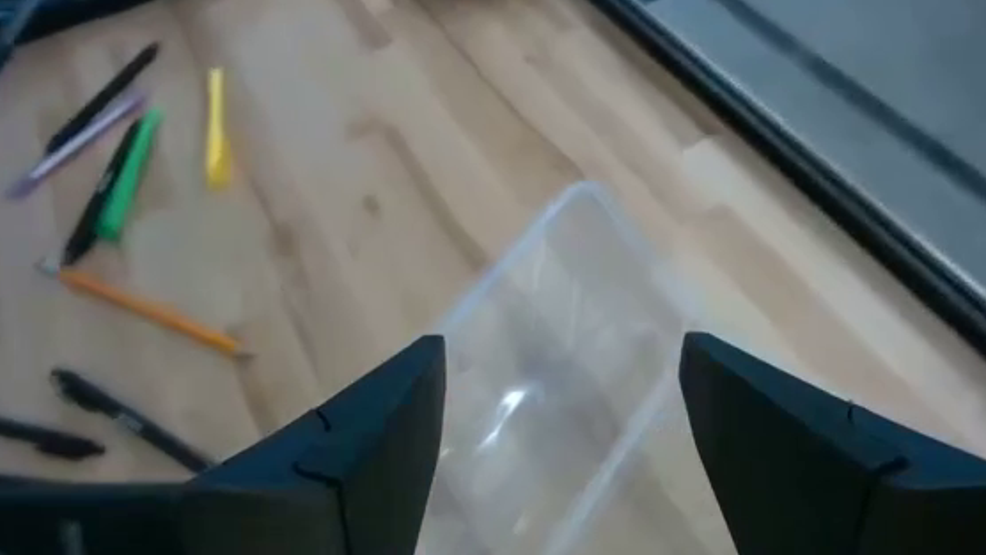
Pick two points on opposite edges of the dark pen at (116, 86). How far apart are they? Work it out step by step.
Actual size ≈ 14.1 cm
Edges: (46, 153), (159, 45)
Apparent size = √((159 − 46)² + (153 − 45)²) = 156 px
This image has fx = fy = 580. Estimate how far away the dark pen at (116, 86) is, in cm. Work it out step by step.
Distance from the camera = focal length × actual size ÷ apparent size = 580 × 14.1 ÷ 156 = 52.4 cm
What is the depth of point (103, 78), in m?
0.523
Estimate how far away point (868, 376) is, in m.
0.359
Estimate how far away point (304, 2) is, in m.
0.574
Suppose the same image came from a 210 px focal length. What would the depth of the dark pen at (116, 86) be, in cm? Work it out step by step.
Distance from the camera = focal length × actual size ÷ apparent size = 210 × 14.1 ÷ 156 = 19.0 cm
